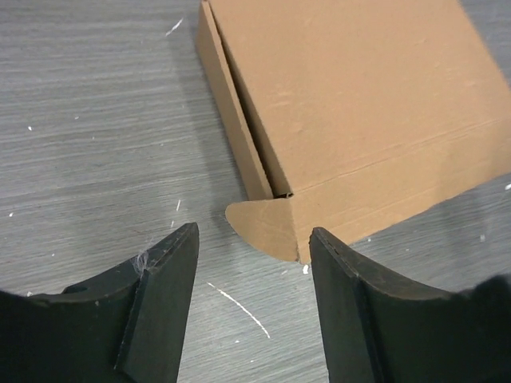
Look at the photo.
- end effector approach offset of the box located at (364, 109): 13.4 cm
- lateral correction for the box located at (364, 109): 9.1 cm to the right
